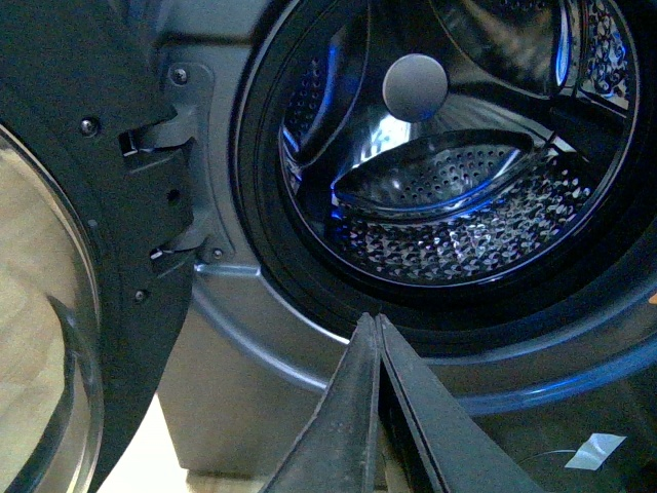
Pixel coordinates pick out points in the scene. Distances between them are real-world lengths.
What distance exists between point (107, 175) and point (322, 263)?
0.227m

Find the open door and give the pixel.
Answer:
[62, 308]

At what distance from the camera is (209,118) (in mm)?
284

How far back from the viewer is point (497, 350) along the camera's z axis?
0.404m

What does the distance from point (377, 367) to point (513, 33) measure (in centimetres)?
72.8

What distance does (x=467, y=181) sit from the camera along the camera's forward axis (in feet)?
2.575

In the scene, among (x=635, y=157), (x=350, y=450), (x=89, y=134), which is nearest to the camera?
(x=350, y=450)

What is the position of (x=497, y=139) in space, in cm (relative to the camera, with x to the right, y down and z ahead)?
(31.3, -20.9, 75.2)

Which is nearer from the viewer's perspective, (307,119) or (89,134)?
(89,134)

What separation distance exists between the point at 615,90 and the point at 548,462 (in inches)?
19.74

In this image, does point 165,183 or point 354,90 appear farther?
point 354,90

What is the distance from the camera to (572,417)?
0.444 m

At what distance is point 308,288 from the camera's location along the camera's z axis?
0.379m

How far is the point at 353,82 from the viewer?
0.686 m

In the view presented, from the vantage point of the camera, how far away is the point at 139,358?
29.0 cm

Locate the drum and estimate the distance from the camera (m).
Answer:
(452, 205), 0.794 m

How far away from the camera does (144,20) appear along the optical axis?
247 mm

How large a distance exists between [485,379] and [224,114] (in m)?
0.351

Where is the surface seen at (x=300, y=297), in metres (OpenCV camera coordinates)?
(-0.025, 0.041, 0.380)
